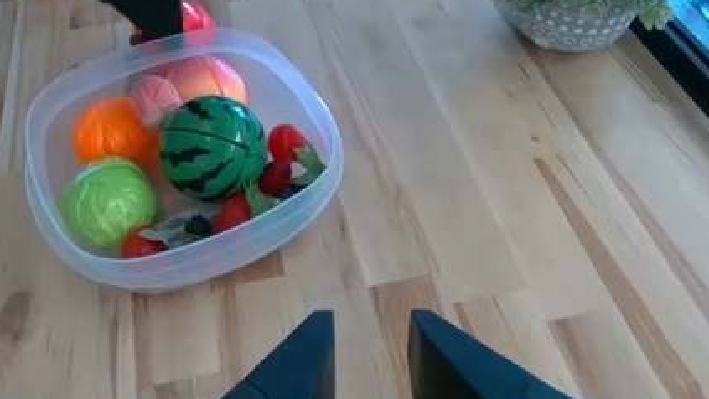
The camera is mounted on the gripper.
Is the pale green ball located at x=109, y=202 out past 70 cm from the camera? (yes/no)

no

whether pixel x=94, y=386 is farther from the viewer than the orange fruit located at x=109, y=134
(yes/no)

no

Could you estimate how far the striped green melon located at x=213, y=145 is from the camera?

around 28.8 cm

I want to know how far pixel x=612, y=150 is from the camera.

around 38.9 cm

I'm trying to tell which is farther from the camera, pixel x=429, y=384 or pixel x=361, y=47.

pixel x=361, y=47

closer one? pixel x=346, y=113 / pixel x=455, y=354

pixel x=455, y=354

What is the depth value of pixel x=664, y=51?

around 45.0 cm

